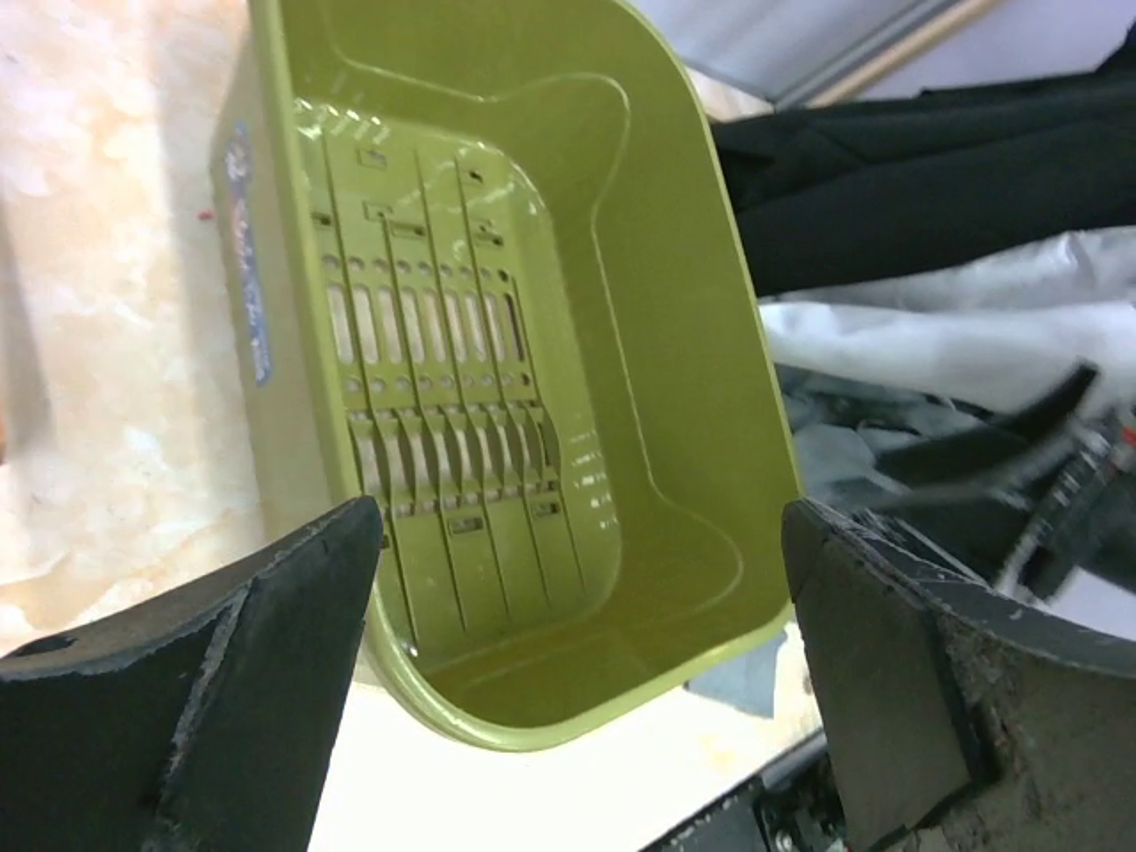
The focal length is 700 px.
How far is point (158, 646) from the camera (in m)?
0.074
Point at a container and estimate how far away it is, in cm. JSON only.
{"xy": [494, 311], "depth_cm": 48.2}
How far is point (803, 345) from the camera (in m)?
0.462
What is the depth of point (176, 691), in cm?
7.6
